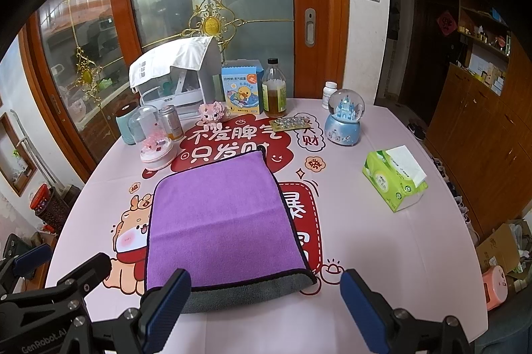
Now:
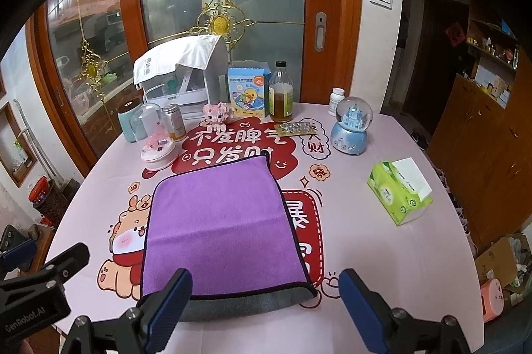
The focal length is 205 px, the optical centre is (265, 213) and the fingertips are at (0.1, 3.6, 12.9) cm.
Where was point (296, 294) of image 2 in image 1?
[296, 281]
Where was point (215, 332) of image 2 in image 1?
[218, 323]
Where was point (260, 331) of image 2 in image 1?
[263, 320]
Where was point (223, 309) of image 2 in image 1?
[226, 299]
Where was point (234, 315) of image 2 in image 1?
[236, 304]
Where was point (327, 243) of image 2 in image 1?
[325, 231]
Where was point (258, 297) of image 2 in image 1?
[259, 285]
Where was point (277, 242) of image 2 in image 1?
[275, 232]
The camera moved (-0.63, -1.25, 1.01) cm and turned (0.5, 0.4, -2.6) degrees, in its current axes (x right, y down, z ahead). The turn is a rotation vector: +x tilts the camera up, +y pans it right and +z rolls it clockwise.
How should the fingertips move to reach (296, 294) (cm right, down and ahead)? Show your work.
In image 1: (296, 281)
Lens distortion: too large to triangulate
Depth by eye: about 28.5 cm
Right of the camera: about 4.6 cm
Down from the camera: about 12.0 cm
From the fingertips = (right, down, depth) - fingertips = (4.6, 12.0, 28.5) - (0.1, 3.6, 12.9) = (4.5, 8.4, 15.6) cm
If I closed now, would that point be between the fingertips? no
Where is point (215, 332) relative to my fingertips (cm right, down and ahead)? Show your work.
In image 1: (218, 323)
Lens distortion: too large to triangulate
Depth by eye: about 26.9 cm
Right of the camera: about -7.7 cm
Down from the camera: about 18.2 cm
From the fingertips = (right, down, depth) - fingertips = (-7.7, 18.2, 26.9) - (0.1, 3.6, 12.9) = (-7.8, 14.6, 14.0) cm
If I closed now, would that point be between the fingertips? no
